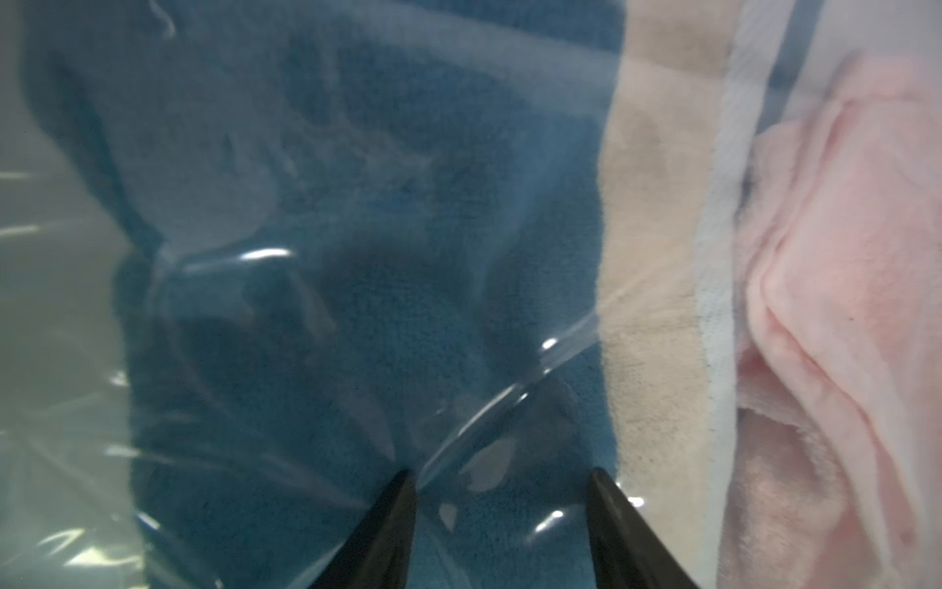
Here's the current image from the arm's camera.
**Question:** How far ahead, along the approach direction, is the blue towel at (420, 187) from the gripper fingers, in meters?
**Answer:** Close to 0.015 metres.

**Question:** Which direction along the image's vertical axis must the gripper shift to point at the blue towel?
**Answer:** Nudge it up.

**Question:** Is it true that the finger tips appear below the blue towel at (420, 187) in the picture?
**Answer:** Yes.

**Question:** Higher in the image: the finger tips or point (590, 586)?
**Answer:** In the image, the finger tips appear higher than point (590, 586).

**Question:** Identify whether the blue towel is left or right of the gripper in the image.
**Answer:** Easy: left.

